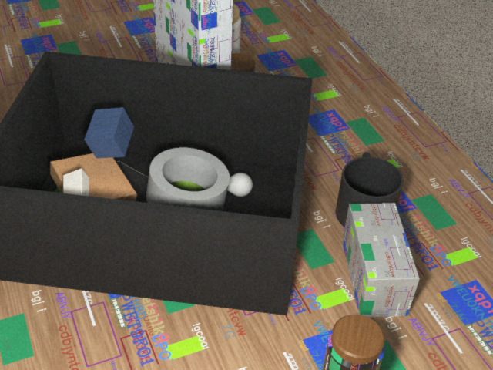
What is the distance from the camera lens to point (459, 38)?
8.916 feet

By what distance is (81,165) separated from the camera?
97.2 cm

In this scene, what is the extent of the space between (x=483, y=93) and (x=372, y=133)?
1.413 meters

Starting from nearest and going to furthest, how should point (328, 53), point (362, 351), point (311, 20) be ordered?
point (362, 351)
point (328, 53)
point (311, 20)

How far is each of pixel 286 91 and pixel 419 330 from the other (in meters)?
0.385

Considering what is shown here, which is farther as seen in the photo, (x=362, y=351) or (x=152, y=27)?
(x=152, y=27)

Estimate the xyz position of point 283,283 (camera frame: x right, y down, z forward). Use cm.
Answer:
(4.7, 12.2, 87.1)

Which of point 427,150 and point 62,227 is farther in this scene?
point 427,150

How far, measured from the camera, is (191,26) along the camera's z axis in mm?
1052

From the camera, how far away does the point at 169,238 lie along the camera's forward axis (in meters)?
0.841

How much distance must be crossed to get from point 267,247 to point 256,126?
299mm

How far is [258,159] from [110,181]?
26.6 centimetres

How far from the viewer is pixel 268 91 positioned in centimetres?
103.2

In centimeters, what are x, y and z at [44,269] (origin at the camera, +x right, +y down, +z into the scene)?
(-26.4, 11.0, 91.1)

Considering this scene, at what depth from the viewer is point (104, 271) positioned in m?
0.899

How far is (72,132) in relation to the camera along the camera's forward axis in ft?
3.718

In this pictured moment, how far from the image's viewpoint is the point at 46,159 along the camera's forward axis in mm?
1074
